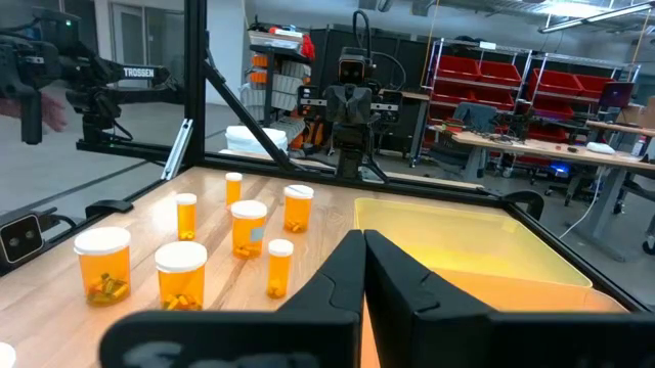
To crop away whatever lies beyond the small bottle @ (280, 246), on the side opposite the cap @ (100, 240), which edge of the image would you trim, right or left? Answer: right
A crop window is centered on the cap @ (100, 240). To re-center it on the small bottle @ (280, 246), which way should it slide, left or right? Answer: right
